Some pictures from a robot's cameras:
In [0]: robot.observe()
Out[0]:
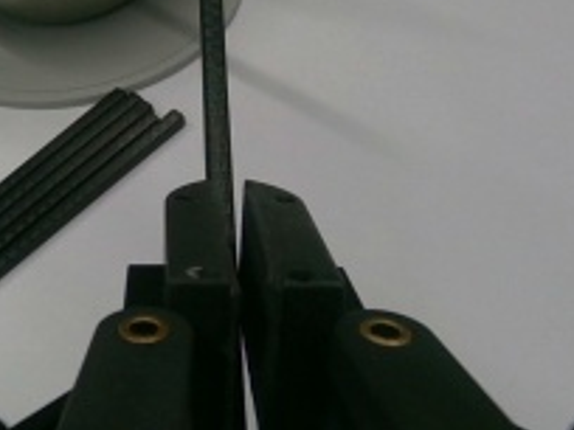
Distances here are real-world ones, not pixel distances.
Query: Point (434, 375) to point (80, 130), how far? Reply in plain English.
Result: Taking depth into account, point (434, 375) and point (80, 130) are 18.3 centimeters apart.
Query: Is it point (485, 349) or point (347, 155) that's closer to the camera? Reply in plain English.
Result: Between point (485, 349) and point (347, 155), the lens is nearest to point (485, 349).
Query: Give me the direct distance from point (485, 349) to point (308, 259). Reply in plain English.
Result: The straight-line distance between point (485, 349) and point (308, 259) is 12.8 centimeters.
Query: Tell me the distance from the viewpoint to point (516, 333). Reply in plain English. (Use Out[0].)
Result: Seen from the camera, point (516, 333) lies at a depth of 19.7 centimeters.
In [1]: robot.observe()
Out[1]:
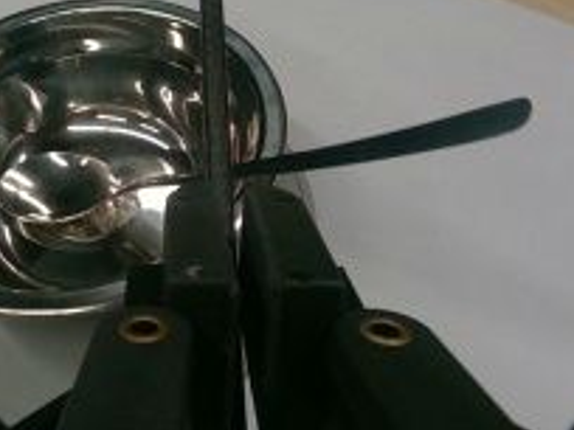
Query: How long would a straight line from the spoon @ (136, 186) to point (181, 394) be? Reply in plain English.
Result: Between the spoon @ (136, 186) and point (181, 394), the distance is 17.4 centimeters.
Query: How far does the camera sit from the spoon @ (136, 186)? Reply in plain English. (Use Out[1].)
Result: The spoon @ (136, 186) is at a depth of 22.6 centimeters.
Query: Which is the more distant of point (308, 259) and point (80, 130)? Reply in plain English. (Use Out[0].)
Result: Of the pair point (308, 259) and point (80, 130), the one farther out is point (80, 130).
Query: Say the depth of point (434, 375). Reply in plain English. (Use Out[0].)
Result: From where the picture was taken, point (434, 375) is about 6.7 centimeters away.
